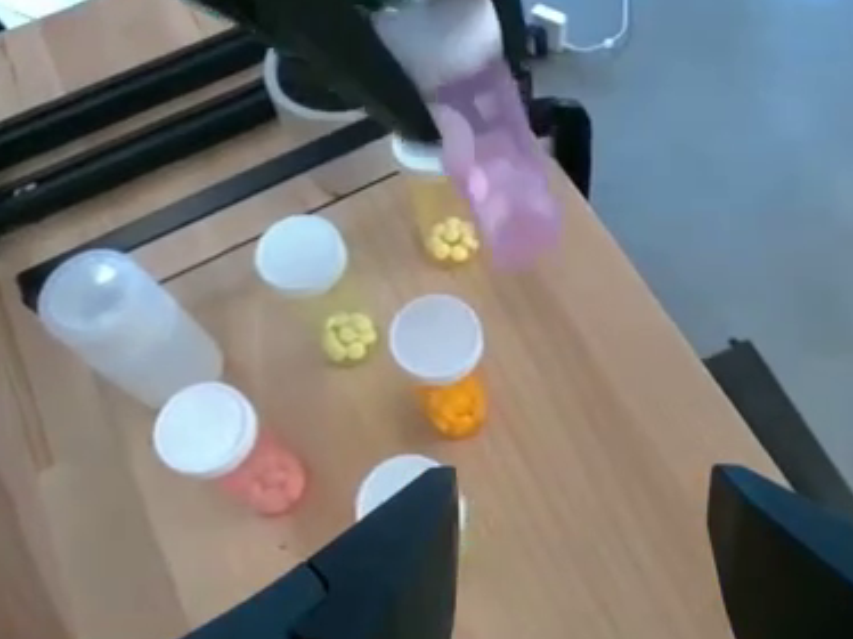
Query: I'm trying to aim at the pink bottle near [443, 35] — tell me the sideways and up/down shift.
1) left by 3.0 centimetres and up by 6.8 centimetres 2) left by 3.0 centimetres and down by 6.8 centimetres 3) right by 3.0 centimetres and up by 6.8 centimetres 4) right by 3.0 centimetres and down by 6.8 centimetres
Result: 1
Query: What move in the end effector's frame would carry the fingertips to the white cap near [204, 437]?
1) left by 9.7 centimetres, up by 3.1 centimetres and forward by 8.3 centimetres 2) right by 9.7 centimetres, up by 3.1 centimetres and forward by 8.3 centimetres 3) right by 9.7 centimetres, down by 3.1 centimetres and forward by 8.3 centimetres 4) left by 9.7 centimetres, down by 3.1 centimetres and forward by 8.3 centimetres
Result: 4
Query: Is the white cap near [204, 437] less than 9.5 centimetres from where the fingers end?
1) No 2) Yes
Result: 1
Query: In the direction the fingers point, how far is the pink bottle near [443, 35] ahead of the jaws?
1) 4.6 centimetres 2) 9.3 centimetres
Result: 2
